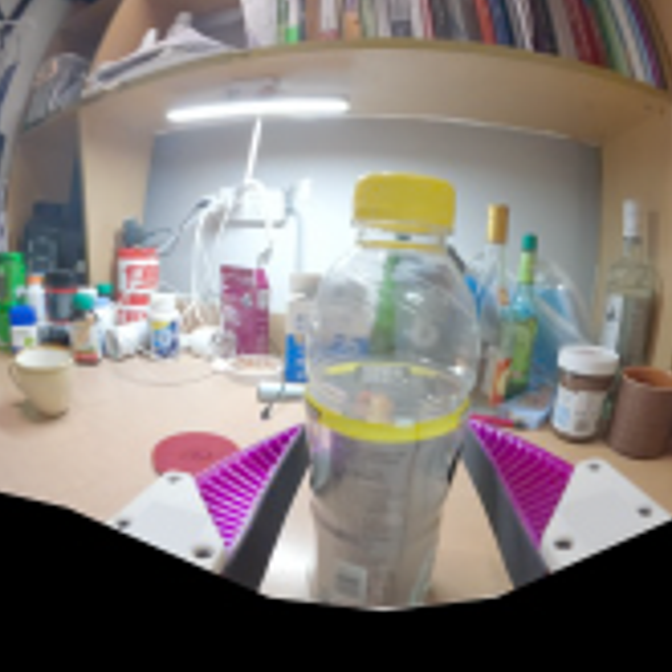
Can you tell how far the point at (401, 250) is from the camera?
Looks like 108 mm.
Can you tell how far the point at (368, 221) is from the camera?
Looks like 109 mm.
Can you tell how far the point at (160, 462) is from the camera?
Looks like 288 mm.
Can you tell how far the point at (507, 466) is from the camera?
Looks like 106 mm.
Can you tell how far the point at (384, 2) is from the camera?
Looks like 329 mm.
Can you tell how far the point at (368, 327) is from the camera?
Looks like 104 mm.
